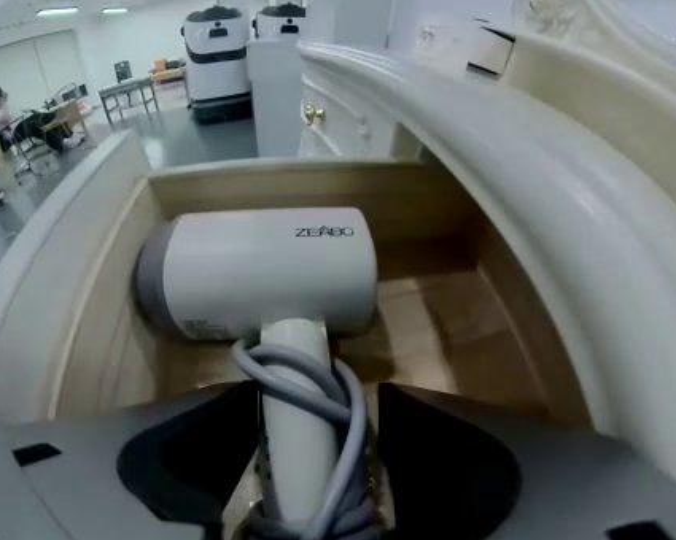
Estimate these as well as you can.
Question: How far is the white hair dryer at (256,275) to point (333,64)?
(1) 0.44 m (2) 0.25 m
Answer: (2)

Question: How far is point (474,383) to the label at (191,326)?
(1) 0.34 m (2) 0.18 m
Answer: (2)

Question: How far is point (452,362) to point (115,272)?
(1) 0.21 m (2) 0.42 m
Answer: (1)

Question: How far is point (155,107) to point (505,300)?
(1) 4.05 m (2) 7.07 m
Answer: (1)

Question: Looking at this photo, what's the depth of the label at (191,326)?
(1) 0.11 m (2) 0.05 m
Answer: (1)

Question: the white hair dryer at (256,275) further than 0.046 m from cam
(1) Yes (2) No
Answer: (1)

